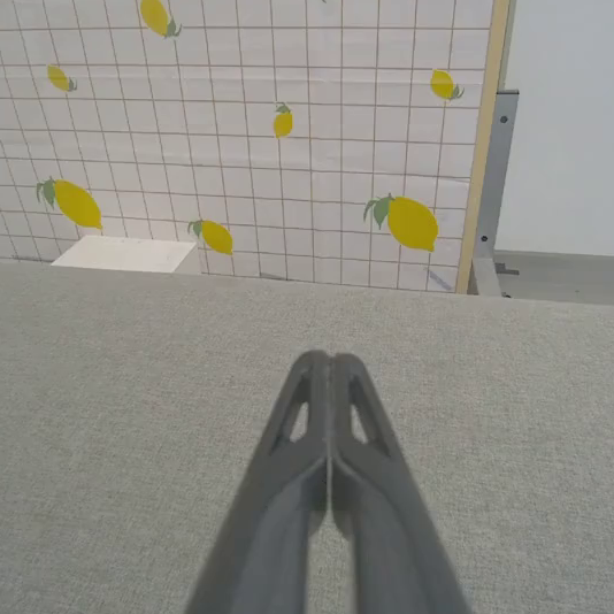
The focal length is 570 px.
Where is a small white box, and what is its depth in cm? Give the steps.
Position in the image: (101, 252)
Endpoints: (68, 250), (195, 258)
Apparent span = √((195 - 68)² + (258 - 250)²) = 127 px
Actual span ≈ 23.5 cm
Distance = focal length × actual span / apparent span = 570 × 23.5 / 127 = 105.5 cm
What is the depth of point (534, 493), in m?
0.261
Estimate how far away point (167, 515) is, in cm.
25.6
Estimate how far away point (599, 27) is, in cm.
86.4
